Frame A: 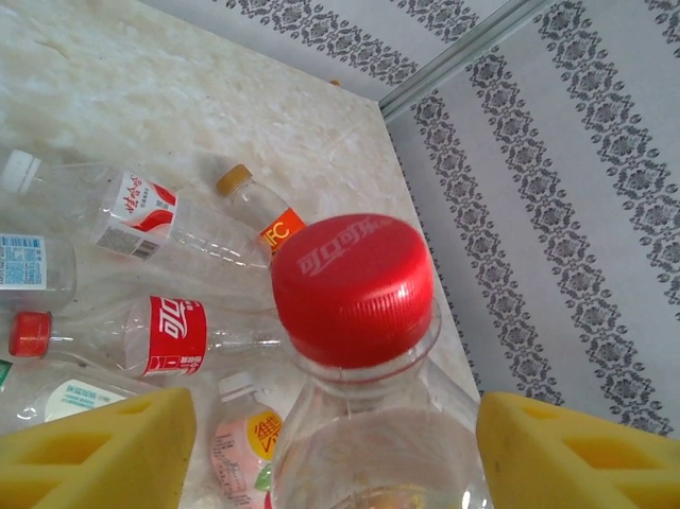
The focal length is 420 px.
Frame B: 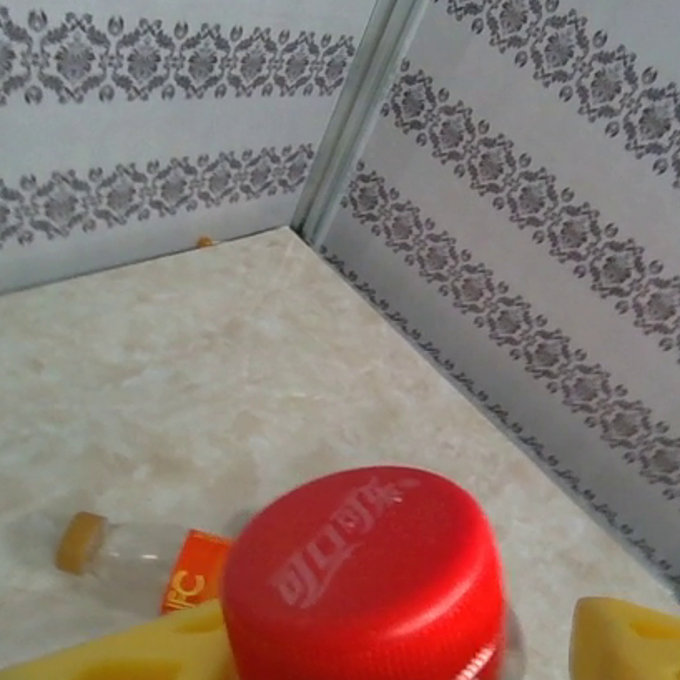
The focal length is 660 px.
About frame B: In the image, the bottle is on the left.
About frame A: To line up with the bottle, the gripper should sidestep left.
